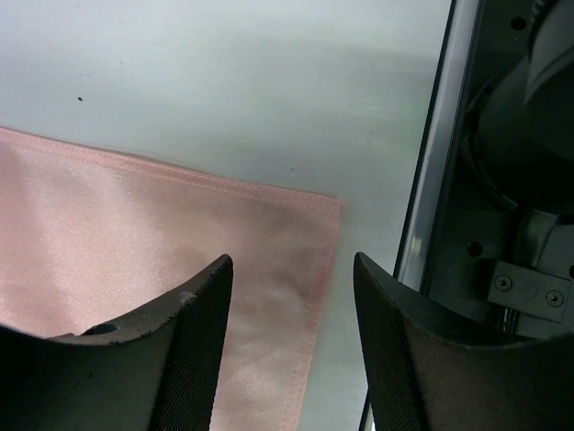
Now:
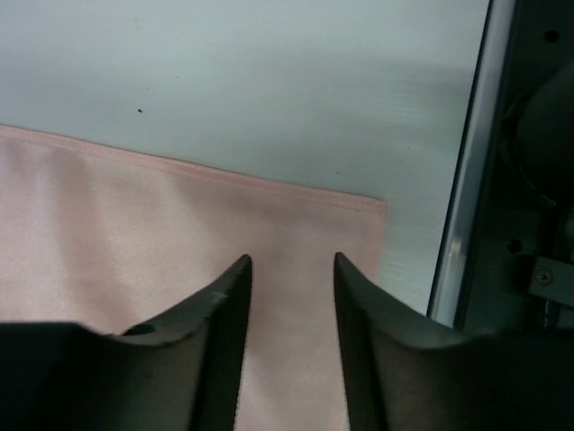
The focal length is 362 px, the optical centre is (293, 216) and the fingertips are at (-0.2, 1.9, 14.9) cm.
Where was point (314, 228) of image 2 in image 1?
[267, 228]
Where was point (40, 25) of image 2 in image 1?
out of view
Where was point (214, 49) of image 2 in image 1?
[161, 32]
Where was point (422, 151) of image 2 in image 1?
[381, 145]
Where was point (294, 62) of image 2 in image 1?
[247, 48]
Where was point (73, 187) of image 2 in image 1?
[6, 182]
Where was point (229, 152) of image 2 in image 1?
[176, 145]
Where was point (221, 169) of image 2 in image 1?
[168, 164]
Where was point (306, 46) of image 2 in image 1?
[260, 30]
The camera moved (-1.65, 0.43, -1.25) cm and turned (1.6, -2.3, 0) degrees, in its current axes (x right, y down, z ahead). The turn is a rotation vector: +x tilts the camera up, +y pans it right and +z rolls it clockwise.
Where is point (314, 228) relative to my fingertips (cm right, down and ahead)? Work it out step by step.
Match in image 1: (267, 228)
Lens distortion: small
With the camera's turn undone = (267, 228) rotated by (-1.6, 2.3, 0) degrees = (282, 238)
Parallax in x = 282 - 314 = -32 px
Pixels from centre = 282 - 293 = -11 px
Depth = (focal length * move right - pixels from centre * move ahead) / parallax = (362 * (-1.65) - (-11) * (-1.25)) / (-32) = (-597.3 - 13.75) / (-32) = -611.05 / (-32) = 19.1 cm
Right of the camera = (x - centre x) * depth / focal length = (314 - 293) * 19.1 / 362 = 1.1 cm
Down from the camera = (y - centre y) * depth / focal length = (228 - 216) * 19.1 / 362 = 0.6 cm
From the fingertips = (right, down, depth) - fingertips = (1.1, 0.6, 19.1) - (-0.2, 1.9, 14.9) = (1.3, -1.3, 4.2) cm
Is that point where the fingertips would close? no
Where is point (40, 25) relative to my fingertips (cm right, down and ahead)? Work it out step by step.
Match in image 1: out of view, so can't triangulate
Depth by eye ~ 22.7 cm
Right of the camera ~ -16.1 cm
Down from the camera ~ -12.2 cm
From the fingertips = (right, down, depth) - fingertips = (-16.1, -12.2, 22.7) - (-0.2, 1.9, 14.9) = (-15.9, -14.1, 7.8) cm
Is that point where the fingertips would close? no
